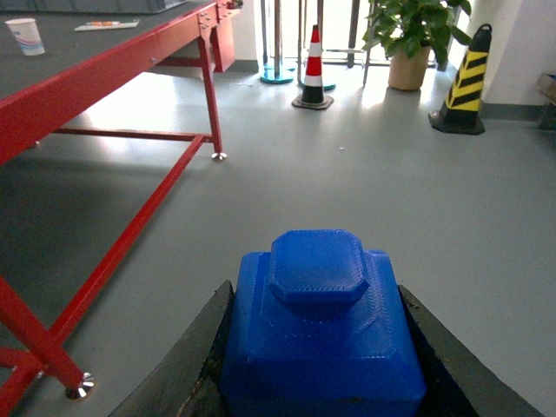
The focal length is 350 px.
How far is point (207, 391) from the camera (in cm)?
6.5
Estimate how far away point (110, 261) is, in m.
1.249
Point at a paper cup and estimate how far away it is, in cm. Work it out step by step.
Pixel: (25, 36)
Endpoints: (16, 40), (38, 33)
Size in pixels = √((38 − 16)² + (40 − 33)²) = 23 px
Real size ≈ 6.2 cm
Distance from the camera = focal length × real size ÷ size in pixels = 350 × 6.2 ÷ 23 = 94.3 cm
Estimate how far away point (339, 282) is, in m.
0.069
